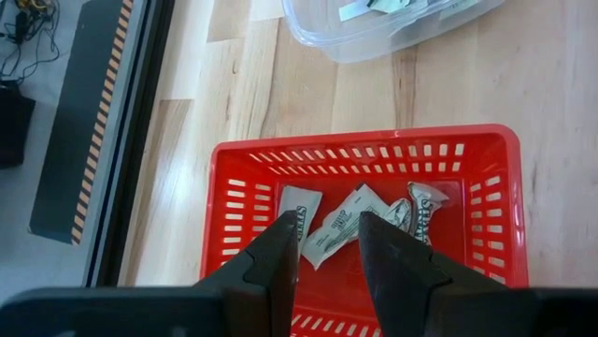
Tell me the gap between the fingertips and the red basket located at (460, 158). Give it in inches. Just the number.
3.3
